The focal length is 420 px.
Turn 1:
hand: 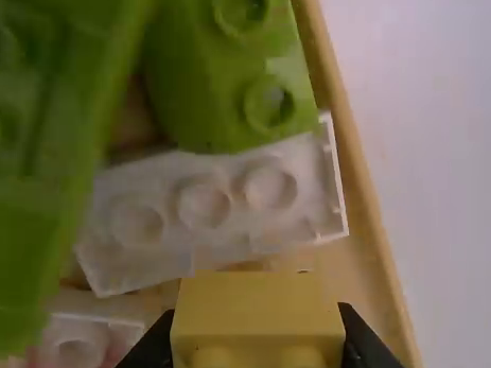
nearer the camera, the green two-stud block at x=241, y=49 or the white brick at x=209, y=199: The green two-stud block
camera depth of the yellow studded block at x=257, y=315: 3 in
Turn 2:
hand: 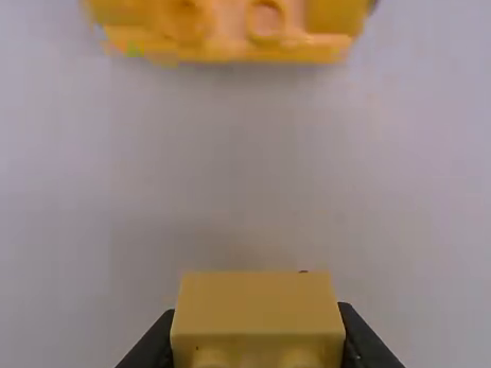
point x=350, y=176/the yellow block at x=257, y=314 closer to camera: The yellow block at x=257, y=314
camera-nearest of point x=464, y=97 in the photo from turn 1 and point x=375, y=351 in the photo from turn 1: Point x=375, y=351 in the photo from turn 1
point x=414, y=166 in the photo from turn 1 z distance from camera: 5 in
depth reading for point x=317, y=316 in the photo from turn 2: 3 in
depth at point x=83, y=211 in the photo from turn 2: 5 in
